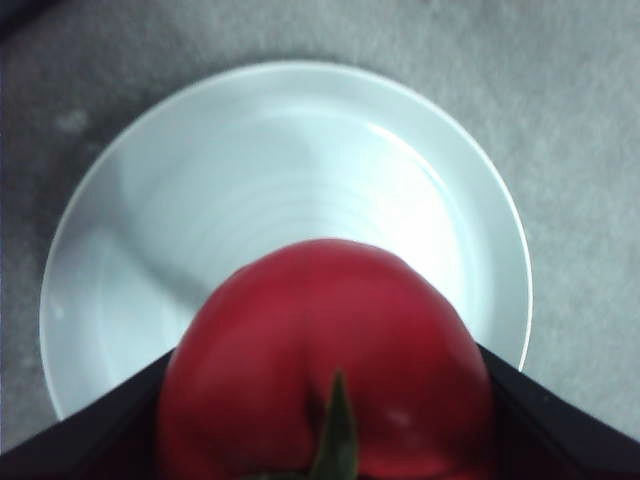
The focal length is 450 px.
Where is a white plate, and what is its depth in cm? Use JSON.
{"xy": [270, 155], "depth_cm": 17.7}
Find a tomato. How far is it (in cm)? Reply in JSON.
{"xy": [323, 307], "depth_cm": 7.9}
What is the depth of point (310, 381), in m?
0.073
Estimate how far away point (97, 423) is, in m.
0.081
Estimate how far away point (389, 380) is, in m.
0.073
